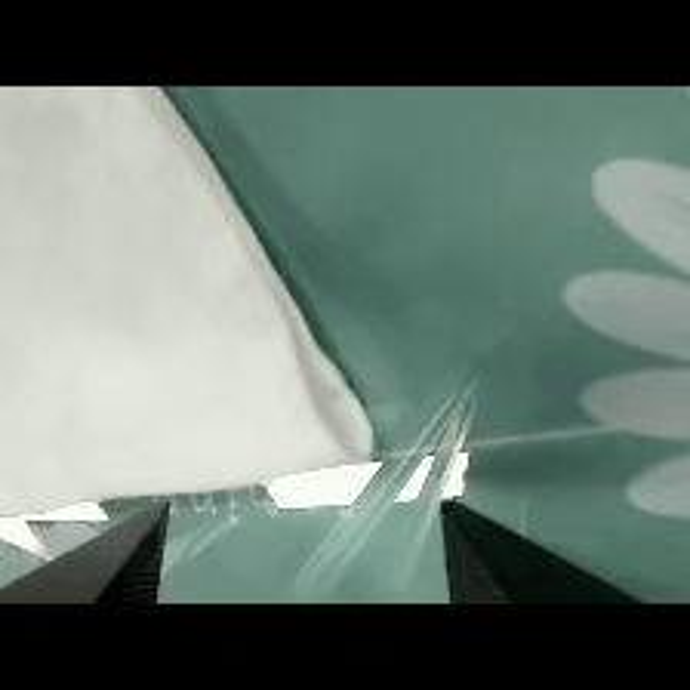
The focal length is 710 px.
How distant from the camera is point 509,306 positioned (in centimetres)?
15.4

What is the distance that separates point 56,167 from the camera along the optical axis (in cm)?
20.6

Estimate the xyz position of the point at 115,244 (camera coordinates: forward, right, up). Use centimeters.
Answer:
(21.0, -5.5, 4.1)

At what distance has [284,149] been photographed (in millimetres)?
161

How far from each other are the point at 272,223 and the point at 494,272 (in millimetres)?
56

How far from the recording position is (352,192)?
158 millimetres

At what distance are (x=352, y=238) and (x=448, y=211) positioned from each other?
0.025 meters

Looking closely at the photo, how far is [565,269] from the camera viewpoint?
143mm

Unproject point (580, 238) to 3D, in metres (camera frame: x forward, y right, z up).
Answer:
(0.138, 0.055, 0.028)

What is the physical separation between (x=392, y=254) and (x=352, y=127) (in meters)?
0.029

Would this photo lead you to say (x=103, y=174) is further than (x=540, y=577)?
Yes

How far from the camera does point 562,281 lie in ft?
0.474

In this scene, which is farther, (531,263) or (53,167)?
(53,167)

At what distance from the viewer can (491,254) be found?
14.9 centimetres

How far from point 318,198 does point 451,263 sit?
34 mm

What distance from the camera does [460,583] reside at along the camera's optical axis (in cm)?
18.1

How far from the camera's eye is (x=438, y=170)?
145mm

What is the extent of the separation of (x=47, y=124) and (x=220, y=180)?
60 millimetres

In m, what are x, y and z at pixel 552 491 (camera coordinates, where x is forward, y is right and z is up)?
(0.173, 0.062, -0.027)
